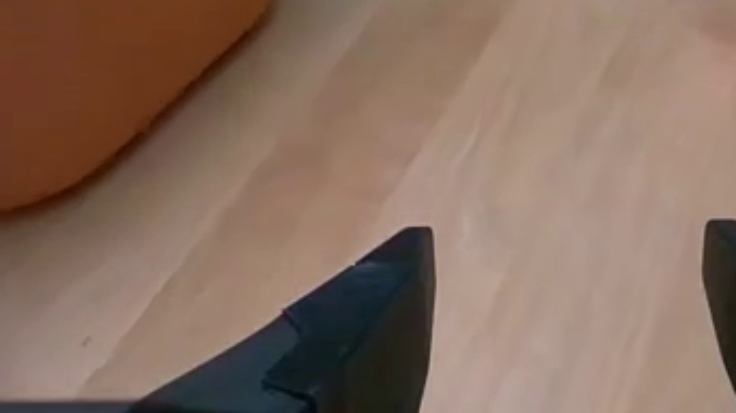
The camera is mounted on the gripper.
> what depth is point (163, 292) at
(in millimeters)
226 millimeters or so.
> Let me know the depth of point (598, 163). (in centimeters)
It's about 22.6 centimeters away.
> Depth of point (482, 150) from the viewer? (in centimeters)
Roughly 23.6 centimeters from the viewpoint.
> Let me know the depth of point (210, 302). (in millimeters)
222 millimeters from the camera.
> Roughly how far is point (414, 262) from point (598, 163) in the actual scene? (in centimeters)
15.4 centimeters
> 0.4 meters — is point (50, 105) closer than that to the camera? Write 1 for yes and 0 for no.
1
